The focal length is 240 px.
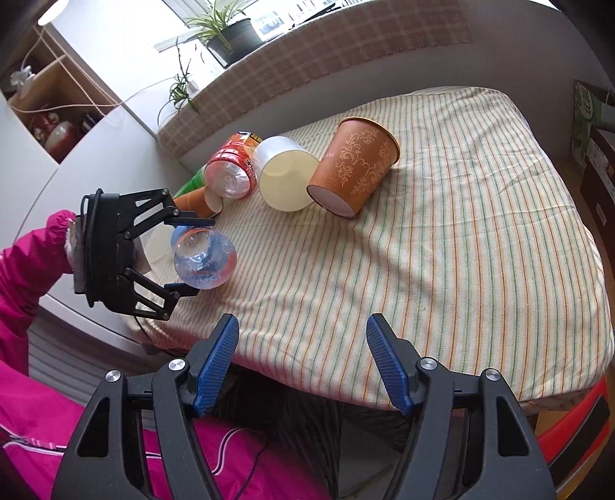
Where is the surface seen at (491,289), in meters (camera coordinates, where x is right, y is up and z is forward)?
(0.127, -0.022, 0.121)

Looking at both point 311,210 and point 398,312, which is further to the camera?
point 311,210

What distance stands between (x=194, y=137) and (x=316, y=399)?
76.4 cm

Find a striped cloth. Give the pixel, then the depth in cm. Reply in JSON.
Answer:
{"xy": [441, 269], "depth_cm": 14.9}

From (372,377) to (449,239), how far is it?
0.383 ft

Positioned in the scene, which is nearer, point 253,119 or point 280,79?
point 280,79

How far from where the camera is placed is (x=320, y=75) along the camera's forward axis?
1.300 ft

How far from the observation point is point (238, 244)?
0.988ft

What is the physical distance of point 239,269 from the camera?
10.76 inches

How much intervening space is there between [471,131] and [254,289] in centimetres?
30.5

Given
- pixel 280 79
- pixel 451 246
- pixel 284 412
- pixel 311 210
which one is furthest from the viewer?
pixel 280 79

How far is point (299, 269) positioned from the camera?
0.225 metres

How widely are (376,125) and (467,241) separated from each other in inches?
5.07

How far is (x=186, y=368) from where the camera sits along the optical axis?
71 millimetres

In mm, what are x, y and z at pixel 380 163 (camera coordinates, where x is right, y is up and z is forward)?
(69, 83, 195)

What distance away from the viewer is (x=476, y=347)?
0.110 meters

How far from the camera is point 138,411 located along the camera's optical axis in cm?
5.7

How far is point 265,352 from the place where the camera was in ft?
0.624
